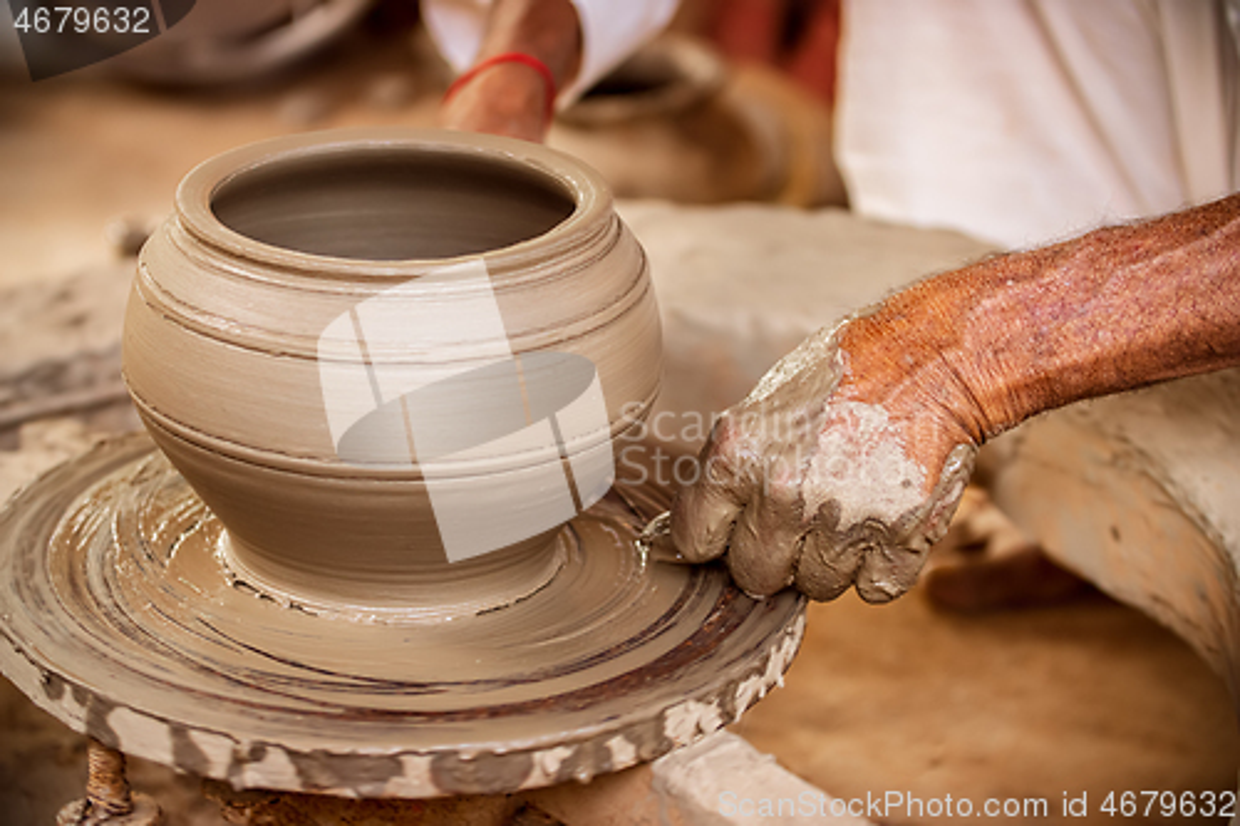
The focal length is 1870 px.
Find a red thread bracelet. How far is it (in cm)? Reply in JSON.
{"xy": [512, 58], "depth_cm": 106.8}
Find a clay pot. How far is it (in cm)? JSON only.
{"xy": [393, 358], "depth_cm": 70.8}
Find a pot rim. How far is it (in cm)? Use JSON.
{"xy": [388, 137], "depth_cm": 82.6}
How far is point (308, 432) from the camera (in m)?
0.714
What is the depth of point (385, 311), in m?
0.710
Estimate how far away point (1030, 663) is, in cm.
124.7
